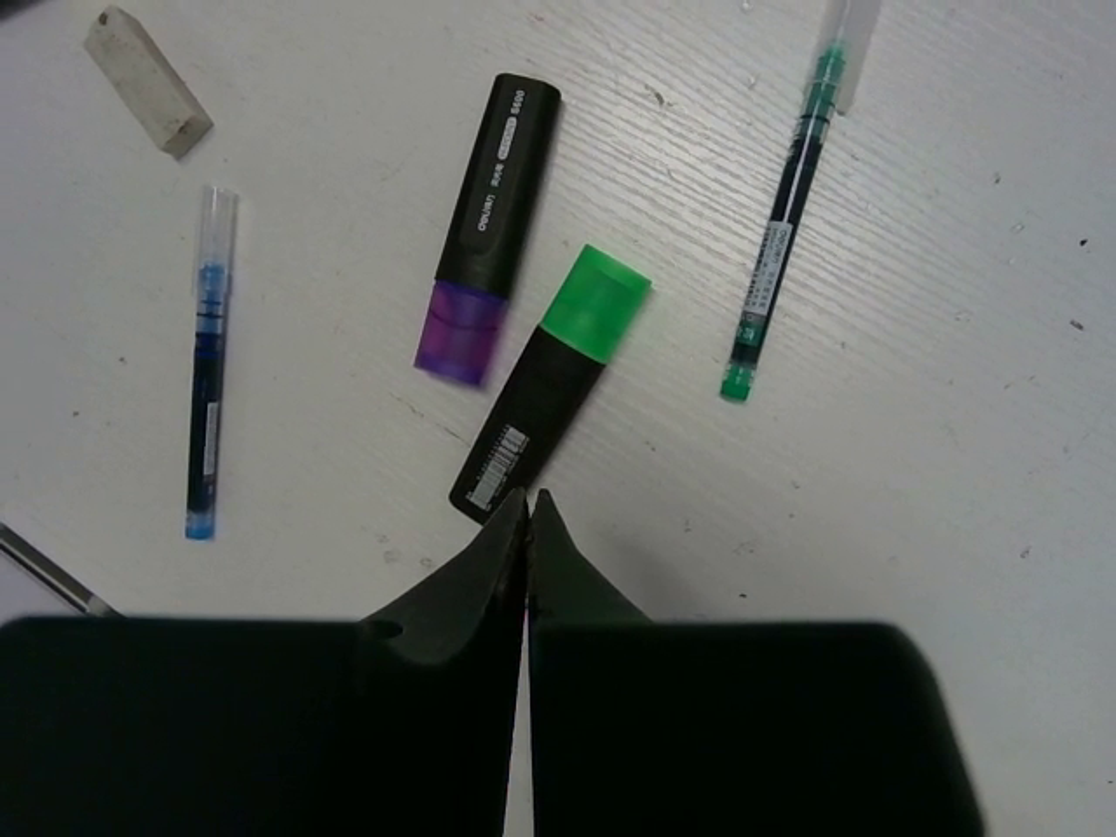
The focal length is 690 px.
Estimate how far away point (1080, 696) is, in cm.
22.2
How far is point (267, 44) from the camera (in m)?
0.26
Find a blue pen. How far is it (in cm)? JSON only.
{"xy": [218, 201], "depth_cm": 26.6}
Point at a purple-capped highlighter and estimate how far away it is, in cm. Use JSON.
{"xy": [475, 279], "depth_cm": 23.4}
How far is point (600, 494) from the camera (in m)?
0.25
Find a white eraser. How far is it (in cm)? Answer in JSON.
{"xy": [122, 47], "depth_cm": 25.7}
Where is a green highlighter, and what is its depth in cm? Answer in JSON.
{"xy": [571, 347], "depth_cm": 23.0}
